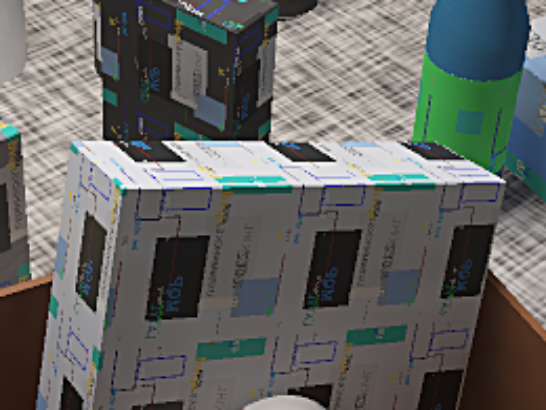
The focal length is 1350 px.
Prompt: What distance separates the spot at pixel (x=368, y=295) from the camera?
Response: Approx. 60.1 centimeters.

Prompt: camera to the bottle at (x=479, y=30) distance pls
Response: Approx. 76.1 centimeters.

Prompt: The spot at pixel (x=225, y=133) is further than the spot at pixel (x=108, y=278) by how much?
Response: Approx. 19.3 centimeters.

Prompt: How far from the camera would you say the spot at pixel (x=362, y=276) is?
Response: Approx. 59.6 centimeters.

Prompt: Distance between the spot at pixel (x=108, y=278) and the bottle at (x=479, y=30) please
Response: Approx. 31.5 centimeters.

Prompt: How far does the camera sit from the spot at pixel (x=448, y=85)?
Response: Approx. 78.8 centimeters.

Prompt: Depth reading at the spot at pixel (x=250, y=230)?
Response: Approx. 55.9 centimeters.

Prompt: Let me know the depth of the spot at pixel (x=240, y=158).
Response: Approx. 58.3 centimeters.

